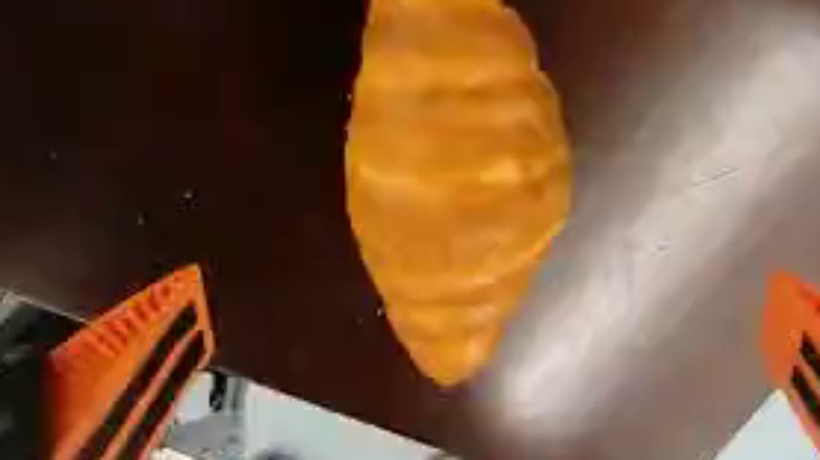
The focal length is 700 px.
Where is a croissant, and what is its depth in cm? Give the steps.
Pixel: (461, 175)
Edges: (346, 159), (570, 159)
Size in the image = 570 - 346 = 224 px
Actual size ≈ 6.4 cm
Depth = focal length * actual size / size in the image = 700 * 6.4 / 224 = 20.0 cm
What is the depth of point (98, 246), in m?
0.22
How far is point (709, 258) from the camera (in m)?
0.27
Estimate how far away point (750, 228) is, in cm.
26.7
